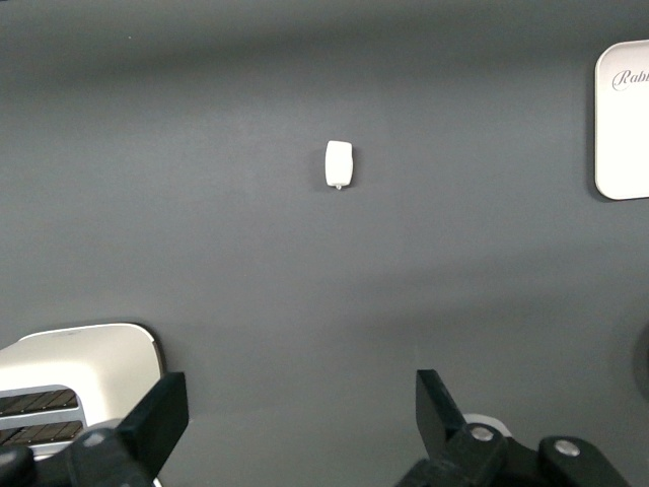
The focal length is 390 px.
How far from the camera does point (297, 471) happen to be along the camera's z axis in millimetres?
655

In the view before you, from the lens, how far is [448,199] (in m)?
0.592

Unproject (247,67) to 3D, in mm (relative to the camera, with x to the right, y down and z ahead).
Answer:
(-116, -262, 569)

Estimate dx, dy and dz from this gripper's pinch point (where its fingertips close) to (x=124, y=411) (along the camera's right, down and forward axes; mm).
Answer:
(-251, 148, 337)

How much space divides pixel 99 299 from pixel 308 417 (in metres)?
0.383

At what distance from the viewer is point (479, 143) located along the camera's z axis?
22.86 inches

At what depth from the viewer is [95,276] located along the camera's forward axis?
61.1cm

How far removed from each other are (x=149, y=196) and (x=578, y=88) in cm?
65.6

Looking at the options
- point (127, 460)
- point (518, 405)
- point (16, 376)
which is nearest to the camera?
point (127, 460)

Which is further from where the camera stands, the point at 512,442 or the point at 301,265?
the point at 301,265

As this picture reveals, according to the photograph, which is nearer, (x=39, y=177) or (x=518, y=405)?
(x=39, y=177)

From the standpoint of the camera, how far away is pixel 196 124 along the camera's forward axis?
580mm

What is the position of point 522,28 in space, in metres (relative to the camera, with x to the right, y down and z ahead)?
(0.280, -0.314, 0.558)

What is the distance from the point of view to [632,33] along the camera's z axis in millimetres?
558

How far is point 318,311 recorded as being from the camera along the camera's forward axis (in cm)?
61.7

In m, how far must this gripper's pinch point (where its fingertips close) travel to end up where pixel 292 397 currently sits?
0.508

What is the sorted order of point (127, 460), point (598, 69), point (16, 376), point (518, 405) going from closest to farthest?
point (127, 460) < point (16, 376) < point (598, 69) < point (518, 405)

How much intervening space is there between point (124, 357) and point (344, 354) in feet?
1.046

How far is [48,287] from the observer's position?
24.17 inches

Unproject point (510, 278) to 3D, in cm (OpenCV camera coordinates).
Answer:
(28.4, 4.8, 60.7)

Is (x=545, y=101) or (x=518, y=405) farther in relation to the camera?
(x=518, y=405)

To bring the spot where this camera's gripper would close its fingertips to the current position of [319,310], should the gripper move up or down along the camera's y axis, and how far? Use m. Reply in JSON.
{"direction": "down", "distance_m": 0.037}

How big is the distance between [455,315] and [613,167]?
1.045 feet

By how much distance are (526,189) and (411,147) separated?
0.186 metres

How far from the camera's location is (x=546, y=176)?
0.586 metres

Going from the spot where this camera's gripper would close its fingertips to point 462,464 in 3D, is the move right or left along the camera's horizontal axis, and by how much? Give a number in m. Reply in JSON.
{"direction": "right", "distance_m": 0.043}

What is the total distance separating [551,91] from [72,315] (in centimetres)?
80.7
